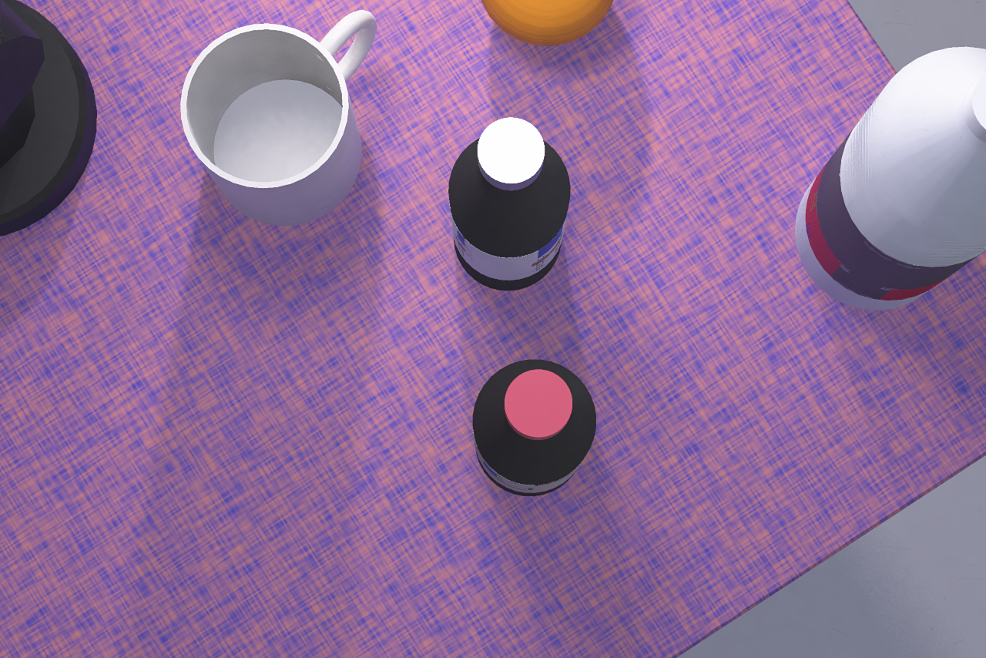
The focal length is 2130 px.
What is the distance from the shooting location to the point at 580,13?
1139 millimetres

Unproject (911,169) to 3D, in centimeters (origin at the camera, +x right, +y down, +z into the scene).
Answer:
(18.3, -7.0, 92.8)

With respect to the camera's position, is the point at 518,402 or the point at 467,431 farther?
the point at 467,431

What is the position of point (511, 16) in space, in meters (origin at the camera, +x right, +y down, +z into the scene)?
(0.010, -0.168, 1.143)

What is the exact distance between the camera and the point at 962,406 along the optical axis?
1.169 m

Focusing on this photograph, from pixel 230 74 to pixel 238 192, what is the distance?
0.078m

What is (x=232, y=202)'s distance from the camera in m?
1.162

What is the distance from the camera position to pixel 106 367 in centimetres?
117.2

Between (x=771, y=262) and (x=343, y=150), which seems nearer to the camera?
(x=343, y=150)

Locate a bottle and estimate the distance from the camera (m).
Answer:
(508,206), 1.001 m

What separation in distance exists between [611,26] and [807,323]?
200mm

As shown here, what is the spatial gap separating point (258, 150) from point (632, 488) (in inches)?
10.97

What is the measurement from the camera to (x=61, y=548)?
116.0cm

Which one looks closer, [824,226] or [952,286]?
[824,226]

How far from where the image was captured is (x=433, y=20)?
119.7 centimetres

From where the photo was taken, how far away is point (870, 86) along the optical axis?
1.192 m

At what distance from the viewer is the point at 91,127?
1170 millimetres

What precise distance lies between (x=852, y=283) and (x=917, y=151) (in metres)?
0.204
